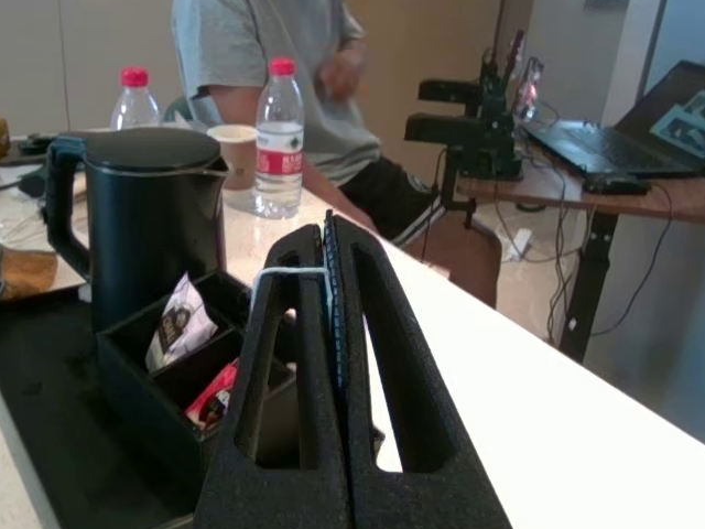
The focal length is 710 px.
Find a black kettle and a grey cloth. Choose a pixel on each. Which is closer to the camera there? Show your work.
Black kettle: at (158, 172), depth ≈ 58.7 cm
Grey cloth: at (260, 12), depth ≈ 127.9 cm
Compare the depths: 58.7 < 127.9
Closer: black kettle
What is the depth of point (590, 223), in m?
1.468
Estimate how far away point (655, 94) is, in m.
1.562
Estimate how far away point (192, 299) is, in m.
0.581
